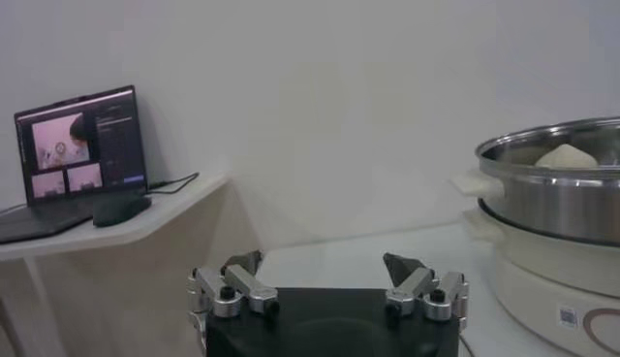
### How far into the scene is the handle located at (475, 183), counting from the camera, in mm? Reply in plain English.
The distance from the camera to the handle located at (475, 183) is 392 millimeters.

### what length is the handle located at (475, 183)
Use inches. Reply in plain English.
Tip to tip, the handle located at (475, 183) measures about 2.5 inches.

